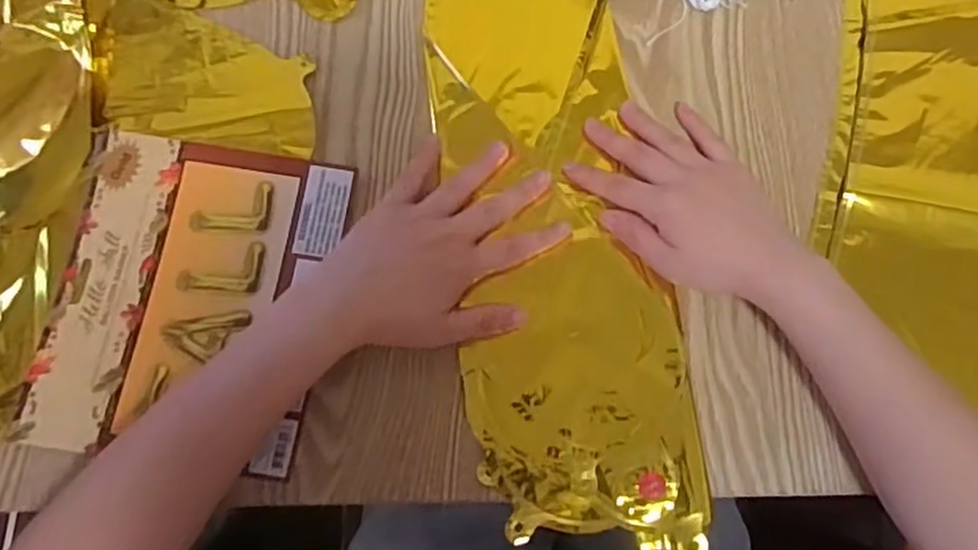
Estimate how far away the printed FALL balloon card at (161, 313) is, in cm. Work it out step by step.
Edges: (189, 143), (90, 452)
True size ≈ 19.6 cm
Apparent size = √((189 − 90)² + (452 − 143)²) = 324 px
Focal length ≈ 690 px
Depth = focal length × true size / apparent size = 690 × 19.6 / 324 = 41.7 cm
